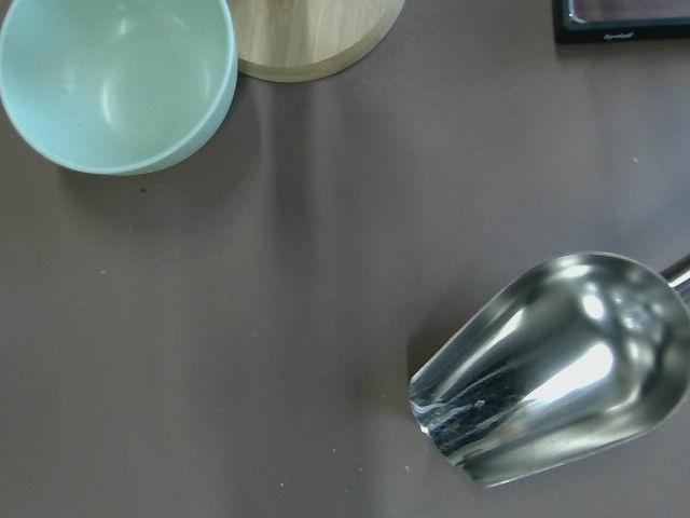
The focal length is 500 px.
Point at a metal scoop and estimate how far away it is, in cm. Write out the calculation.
Location: (571, 364)
Opposite edges: (529, 270), (592, 453)
Apparent span = √((592 - 529)² + (453 - 270)²) = 194 px
Physical span ≈ 10.3 cm
Depth = focal length × physical span / apparent span = 500 × 10.3 / 194 = 26.5 cm
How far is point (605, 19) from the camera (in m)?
0.29
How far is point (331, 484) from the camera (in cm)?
29.6
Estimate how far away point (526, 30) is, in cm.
30.5
